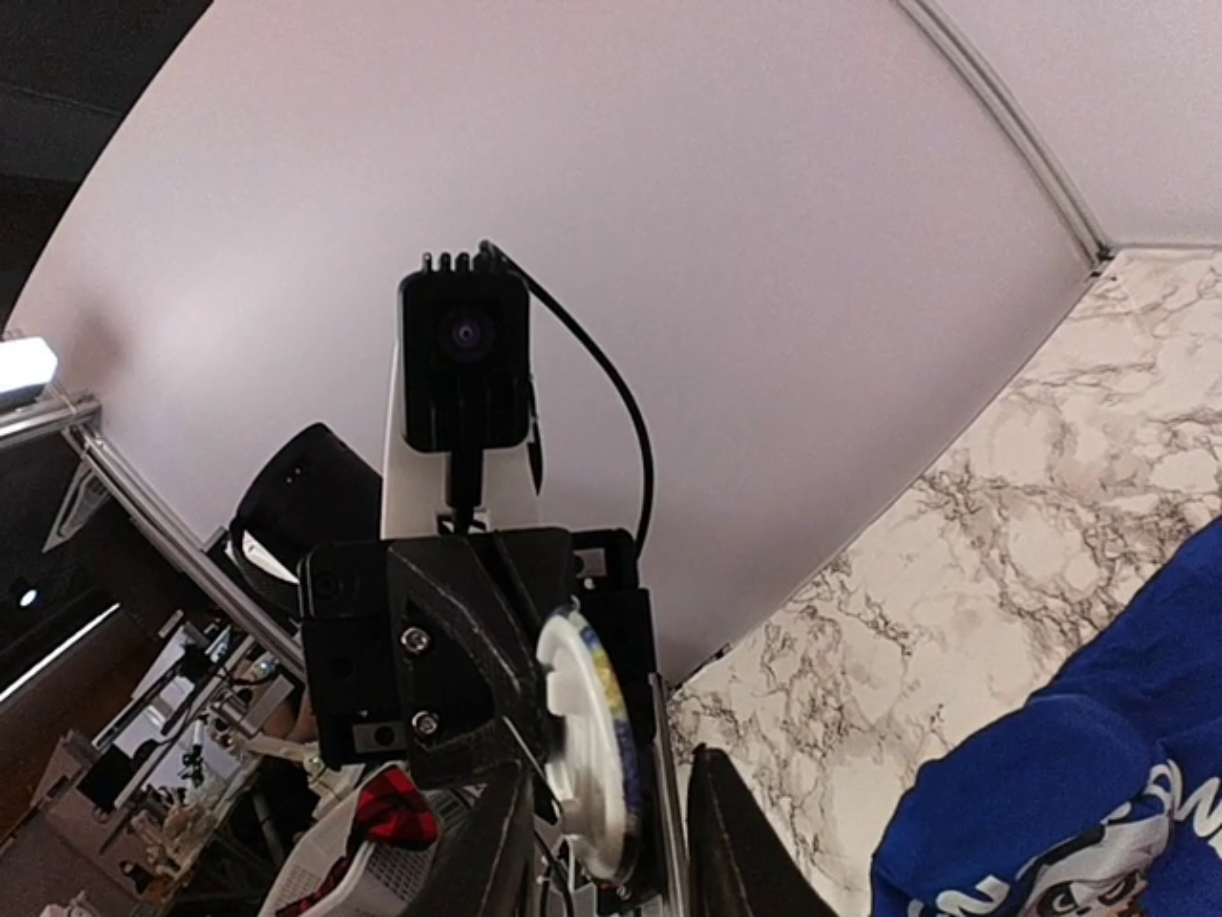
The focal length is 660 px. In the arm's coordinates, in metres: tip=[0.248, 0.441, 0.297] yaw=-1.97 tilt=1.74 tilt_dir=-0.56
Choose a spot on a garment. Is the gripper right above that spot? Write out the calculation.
Garment: pixel (1079, 807)
Where the gripper would land: (602, 788)
Gap right in the image ≈ 0.061 m
Gap up in the image ≈ 0.050 m, ignoring height (the point only appears below the landing spot because of the viewpoint)
Image right, in the arm's axes = (cos(yaw), sin(yaw)) = (cos(-1.97), sin(-1.97)) = (-0.389, -0.921)
Image up, in the arm's axes = (-sin(yaw), cos(yaw)) = (0.921, -0.389)
Move = gap right × image right + gap up × image up = 0.061 × (-0.389, -0.921) + 0.050 × (0.921, -0.389) = (0.022, -0.076) m
Target = tip + move = (0.248, 0.441) + (0.022, -0.076) = (0.270, 0.365) m
Length of the move = √(0.022² + (-0.076)²) = 0.079 m
Lined up (within 0.02 m)? 0.079 ≥ 0.02, so no
